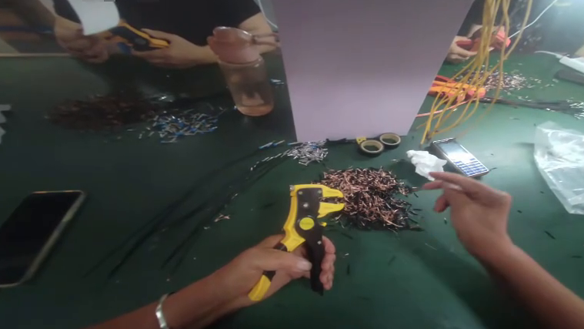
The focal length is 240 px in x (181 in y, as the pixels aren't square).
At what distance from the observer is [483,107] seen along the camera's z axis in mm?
548

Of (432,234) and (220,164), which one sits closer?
(432,234)

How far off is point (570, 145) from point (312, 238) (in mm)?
596

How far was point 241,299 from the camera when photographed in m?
0.259

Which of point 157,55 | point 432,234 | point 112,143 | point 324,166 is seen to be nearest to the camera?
point 432,234

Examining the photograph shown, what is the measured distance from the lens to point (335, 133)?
18.63 inches

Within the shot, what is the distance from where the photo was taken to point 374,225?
351 millimetres

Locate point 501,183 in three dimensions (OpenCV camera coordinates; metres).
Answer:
(0.393, 0.046, 0.382)

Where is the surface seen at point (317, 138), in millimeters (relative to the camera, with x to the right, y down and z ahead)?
(54, -68, 490)

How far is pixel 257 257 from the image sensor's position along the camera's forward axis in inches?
9.76

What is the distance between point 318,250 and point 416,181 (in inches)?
9.69

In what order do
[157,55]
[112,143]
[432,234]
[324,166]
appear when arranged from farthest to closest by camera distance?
[157,55], [112,143], [324,166], [432,234]

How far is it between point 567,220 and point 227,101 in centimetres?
75.3

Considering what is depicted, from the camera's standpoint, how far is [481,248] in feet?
0.693

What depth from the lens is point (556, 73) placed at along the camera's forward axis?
0.639 metres

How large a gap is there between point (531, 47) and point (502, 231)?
3047mm

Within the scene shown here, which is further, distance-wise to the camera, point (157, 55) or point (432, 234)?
point (157, 55)

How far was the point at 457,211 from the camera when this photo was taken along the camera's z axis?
0.761ft

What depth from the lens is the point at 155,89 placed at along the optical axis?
0.695 metres

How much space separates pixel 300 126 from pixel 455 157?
30.8cm

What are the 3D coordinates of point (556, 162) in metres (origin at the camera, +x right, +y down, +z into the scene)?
(0.533, -0.009, 0.388)

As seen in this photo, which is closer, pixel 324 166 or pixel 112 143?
pixel 324 166

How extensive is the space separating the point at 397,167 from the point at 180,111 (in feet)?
1.625
